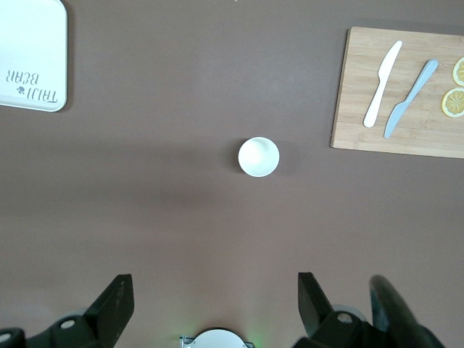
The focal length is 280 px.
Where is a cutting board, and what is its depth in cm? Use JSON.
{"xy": [425, 132], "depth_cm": 58.7}
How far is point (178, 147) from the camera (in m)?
0.60
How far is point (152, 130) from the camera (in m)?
0.59
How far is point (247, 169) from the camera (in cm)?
57.9
